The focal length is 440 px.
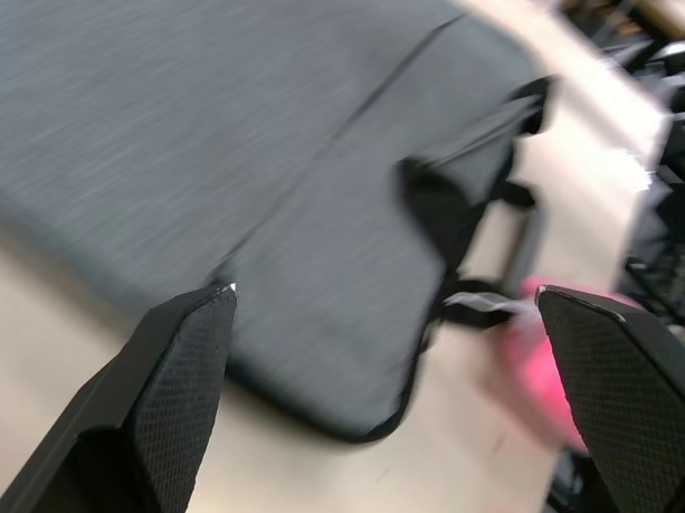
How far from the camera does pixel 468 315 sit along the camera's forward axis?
0.228 metres

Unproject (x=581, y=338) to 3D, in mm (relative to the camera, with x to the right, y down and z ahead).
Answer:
(46, 16, 83)

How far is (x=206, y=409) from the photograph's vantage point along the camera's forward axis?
0.081 metres

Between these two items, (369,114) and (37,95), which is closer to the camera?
(37,95)

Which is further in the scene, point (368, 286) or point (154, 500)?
point (368, 286)

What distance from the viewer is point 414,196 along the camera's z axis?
22.1 cm

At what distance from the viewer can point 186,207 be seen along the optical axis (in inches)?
6.35

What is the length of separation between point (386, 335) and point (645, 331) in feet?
0.380

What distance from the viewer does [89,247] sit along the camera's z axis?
0.147m

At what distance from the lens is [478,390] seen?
20.5cm

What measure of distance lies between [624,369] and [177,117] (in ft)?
0.579

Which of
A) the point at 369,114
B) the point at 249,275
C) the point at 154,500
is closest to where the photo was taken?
the point at 154,500

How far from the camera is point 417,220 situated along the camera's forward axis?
215mm

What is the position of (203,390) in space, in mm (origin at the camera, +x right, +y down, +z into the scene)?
(-25, 24, 80)

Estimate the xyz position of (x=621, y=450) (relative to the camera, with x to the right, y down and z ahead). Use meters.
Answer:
(0.046, 0.032, 0.071)

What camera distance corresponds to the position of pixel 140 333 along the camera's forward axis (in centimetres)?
7.1

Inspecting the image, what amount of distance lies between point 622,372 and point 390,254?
131 mm

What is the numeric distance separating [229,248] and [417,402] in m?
0.102

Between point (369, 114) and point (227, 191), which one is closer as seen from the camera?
point (227, 191)

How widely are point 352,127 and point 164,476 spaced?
191 mm

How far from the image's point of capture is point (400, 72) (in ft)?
0.904

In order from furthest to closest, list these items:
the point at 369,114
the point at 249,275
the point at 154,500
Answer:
the point at 369,114, the point at 249,275, the point at 154,500

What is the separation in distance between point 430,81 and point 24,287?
9.74 inches
